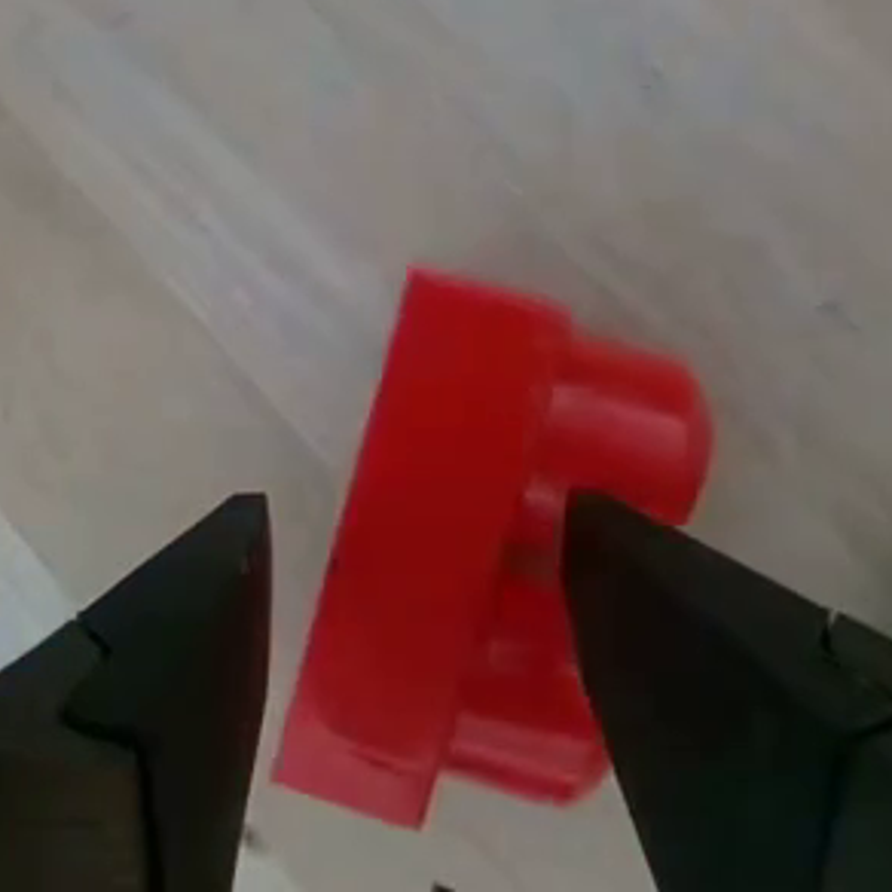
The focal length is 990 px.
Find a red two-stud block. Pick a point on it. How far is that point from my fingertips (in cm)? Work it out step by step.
Where the fingertips would meet: at (408, 524), depth ~ 11.0 cm
Red two-stud block: at (530, 413), depth ~ 10.9 cm
Forward = object depth - fingertip depth = 10.9 - 11.0 = -0.1 cm
Right of the fingertips ~ 1.3 cm
Down from the fingertips ~ -1.2 cm
Total distance = sqrt(forward**2 + right**2 + down**2) = sqrt((-0.1)**2 + 1.3**2 + (-1.2)**2) = 1.8 cm
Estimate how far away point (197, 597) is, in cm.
7.8
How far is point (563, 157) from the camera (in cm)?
13.9
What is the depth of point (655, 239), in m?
0.14
